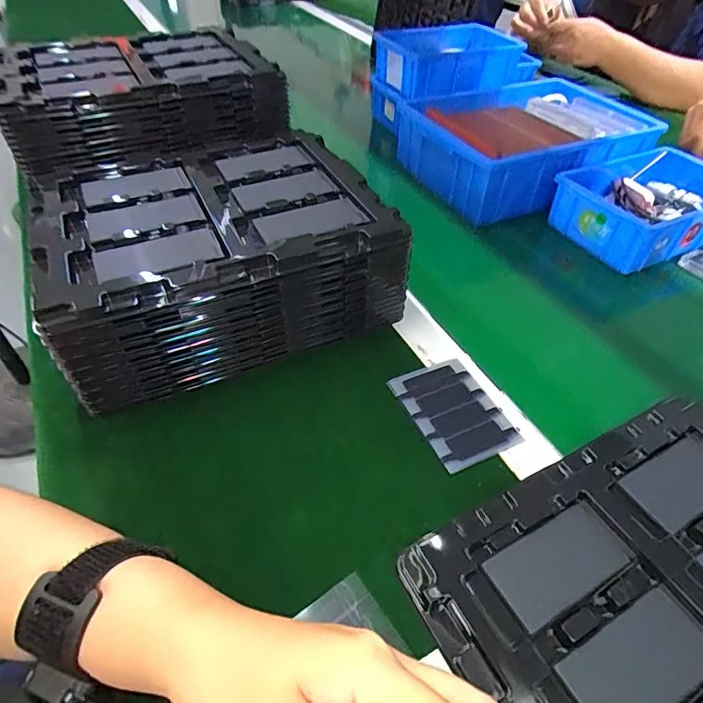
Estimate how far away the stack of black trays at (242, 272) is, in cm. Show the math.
Endpoints: (33, 325), (410, 226)
Real size ≈ 35.3 cm
Apparent size = √((410 - 33)² + (325 - 226)²) = 390 px
Focal length ≈ 480 px
Depth = focal length × real size / apparent size = 480 × 35.3 / 390 = 43.4 cm
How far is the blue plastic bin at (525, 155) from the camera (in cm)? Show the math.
Endpoints: (382, 123), (663, 121)
Real size ≈ 38.1 cm
Apparent size = √((663 - 382)² + (123 - 121)²) = 281 px
Depth = focal length × real size / apparent size = 480 × 38.1 / 281 = 65.1 cm
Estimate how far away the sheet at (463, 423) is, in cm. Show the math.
Endpoints: (423, 368), (487, 459)
Real size ≈ 8.8 cm
Apparent size = √((487 - 423)² + (459 - 368)²) = 111 px
Depth = focal length × real size / apparent size = 480 × 8.8 / 111 = 38.1 cm
